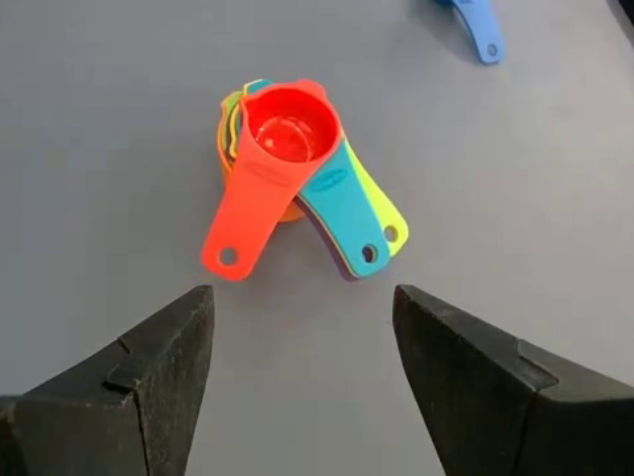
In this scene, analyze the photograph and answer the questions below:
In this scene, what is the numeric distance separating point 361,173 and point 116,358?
23.0cm

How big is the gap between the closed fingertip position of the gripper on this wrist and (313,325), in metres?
0.188

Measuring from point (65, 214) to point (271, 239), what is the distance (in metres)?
0.147

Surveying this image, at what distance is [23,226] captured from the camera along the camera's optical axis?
0.278 metres

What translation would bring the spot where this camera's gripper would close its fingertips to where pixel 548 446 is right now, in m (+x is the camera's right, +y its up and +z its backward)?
(0.031, -0.008, 0.050)

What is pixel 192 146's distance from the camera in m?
0.330

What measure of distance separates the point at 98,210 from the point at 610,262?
0.396 m

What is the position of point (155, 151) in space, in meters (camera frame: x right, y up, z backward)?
(-0.125, 0.067, -0.322)

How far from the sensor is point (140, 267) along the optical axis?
28.4cm

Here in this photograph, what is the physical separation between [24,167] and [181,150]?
115mm

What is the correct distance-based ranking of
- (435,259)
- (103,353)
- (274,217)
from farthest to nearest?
(435,259) → (274,217) → (103,353)

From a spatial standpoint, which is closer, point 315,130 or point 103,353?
point 103,353

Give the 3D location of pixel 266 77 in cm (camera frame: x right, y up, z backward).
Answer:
(-4.5, 13.9, -37.3)

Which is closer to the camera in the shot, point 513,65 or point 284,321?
point 284,321

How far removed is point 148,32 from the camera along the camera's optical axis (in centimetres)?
37.1

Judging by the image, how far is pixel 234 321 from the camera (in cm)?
28.2

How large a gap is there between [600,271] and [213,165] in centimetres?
31.4

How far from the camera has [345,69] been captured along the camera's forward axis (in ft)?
1.297

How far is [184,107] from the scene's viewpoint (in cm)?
34.4

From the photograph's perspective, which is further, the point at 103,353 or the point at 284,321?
the point at 284,321

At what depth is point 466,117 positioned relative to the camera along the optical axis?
39.9cm

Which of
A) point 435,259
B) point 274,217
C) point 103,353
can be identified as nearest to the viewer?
point 103,353

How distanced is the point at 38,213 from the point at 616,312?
1.412 ft

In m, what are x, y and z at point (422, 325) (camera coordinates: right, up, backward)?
(0.022, -0.018, -0.092)

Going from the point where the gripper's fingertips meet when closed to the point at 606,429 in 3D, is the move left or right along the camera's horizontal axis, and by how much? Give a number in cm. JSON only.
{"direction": "right", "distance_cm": 3.2}

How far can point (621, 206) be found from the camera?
39.1 cm

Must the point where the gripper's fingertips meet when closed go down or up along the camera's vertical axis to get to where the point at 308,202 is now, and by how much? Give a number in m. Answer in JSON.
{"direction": "up", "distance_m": 0.040}
